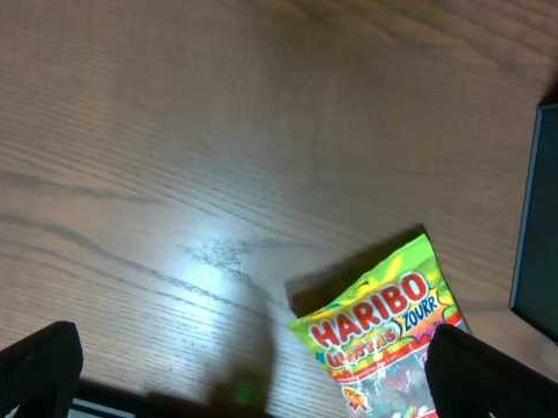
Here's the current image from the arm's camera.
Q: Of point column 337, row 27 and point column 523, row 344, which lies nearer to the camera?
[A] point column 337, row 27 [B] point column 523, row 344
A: [A] point column 337, row 27
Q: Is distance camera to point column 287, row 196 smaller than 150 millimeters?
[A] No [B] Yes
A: [A] No
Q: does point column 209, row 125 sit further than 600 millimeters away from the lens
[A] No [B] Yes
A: [A] No
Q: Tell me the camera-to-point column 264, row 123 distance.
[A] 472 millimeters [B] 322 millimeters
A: [B] 322 millimeters
